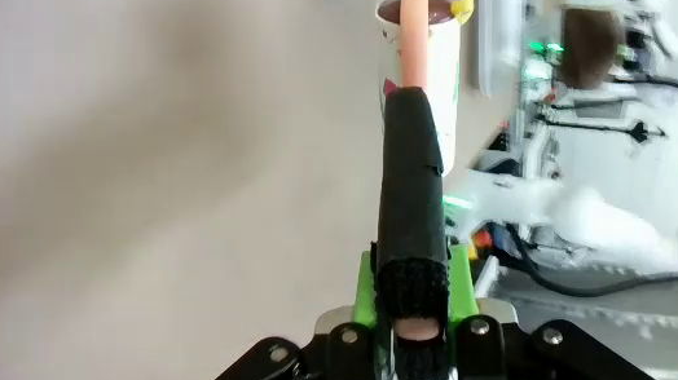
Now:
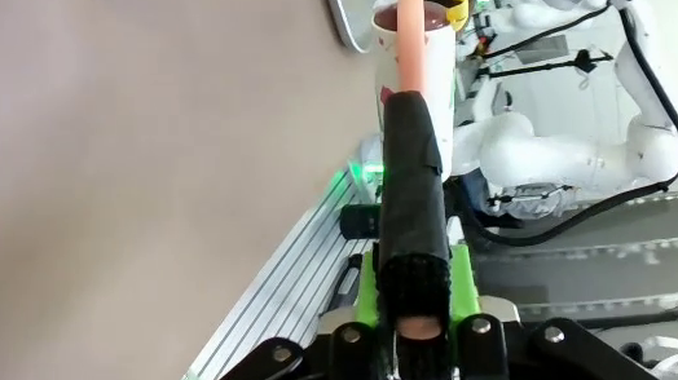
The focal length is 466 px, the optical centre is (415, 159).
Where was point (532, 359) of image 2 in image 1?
on the gripper
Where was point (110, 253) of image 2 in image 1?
[269, 268]
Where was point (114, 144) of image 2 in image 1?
[297, 157]
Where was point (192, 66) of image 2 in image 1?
[369, 89]
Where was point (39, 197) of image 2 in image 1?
[222, 203]
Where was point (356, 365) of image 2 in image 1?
on the gripper
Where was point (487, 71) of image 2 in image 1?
[544, 117]
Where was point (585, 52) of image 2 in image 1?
[641, 123]
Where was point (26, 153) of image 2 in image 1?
[219, 154]
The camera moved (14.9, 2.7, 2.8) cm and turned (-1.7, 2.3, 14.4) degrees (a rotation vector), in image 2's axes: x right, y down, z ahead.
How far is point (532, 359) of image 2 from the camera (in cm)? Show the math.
In image 1: it moves with the camera, so can't triangulate
Estimated depth ≈ 10.3 cm
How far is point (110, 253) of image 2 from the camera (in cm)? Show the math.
In image 1: (269, 268)
Lens distortion: too large to triangulate
Estimated depth ≈ 33.0 cm
